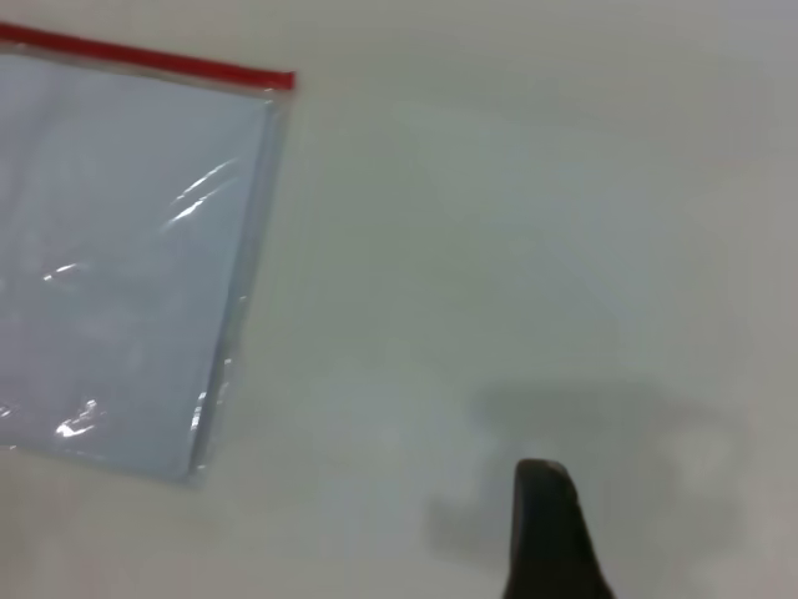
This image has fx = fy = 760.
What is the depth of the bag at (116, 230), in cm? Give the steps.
Real span ~ 24.1 cm
Opposite edges: (77, 459), (148, 50)
Span in pixels = sqrt((148 - 77)**2 + (459 - 50)**2) = 415 px
Distance = focal length * real span / span in pixels = 760 * 24.1 / 415 = 44.1 cm
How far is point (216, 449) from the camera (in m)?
0.417
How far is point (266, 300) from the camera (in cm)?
43.0
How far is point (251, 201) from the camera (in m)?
0.439
